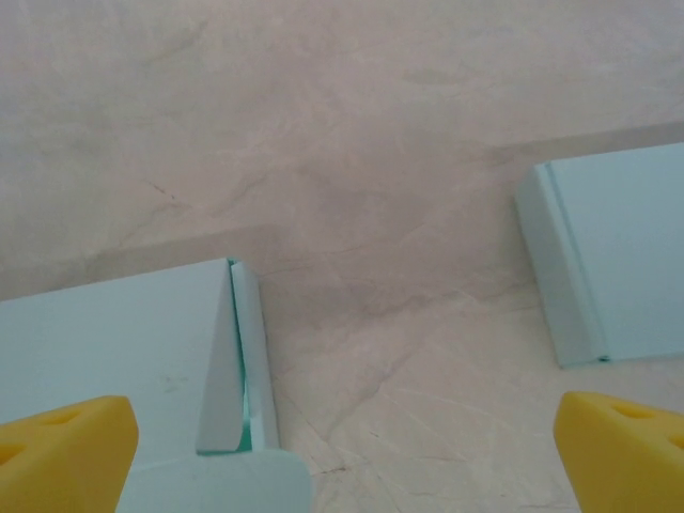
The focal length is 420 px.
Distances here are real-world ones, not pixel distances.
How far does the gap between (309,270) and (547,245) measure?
0.13m

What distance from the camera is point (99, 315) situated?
19.4 cm

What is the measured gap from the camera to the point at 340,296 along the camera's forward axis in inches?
9.54

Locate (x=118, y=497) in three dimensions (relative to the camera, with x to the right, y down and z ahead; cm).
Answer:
(-4.7, 5.1, 8.8)

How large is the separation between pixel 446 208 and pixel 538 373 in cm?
10.5

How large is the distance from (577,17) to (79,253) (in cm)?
37.0

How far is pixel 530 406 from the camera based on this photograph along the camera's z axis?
0.714 ft

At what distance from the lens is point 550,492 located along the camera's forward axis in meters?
0.20

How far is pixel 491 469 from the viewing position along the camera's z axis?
0.690 ft

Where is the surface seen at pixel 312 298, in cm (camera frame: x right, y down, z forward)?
(-1.4, 2.3, 24.3)

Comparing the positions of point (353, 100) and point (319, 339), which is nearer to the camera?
point (319, 339)

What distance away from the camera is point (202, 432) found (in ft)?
0.47

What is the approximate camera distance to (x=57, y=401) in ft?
0.54

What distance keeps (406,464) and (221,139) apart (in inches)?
8.90

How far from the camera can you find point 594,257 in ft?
0.65

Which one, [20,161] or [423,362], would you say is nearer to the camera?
[423,362]

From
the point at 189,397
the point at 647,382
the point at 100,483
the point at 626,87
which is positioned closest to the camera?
the point at 100,483

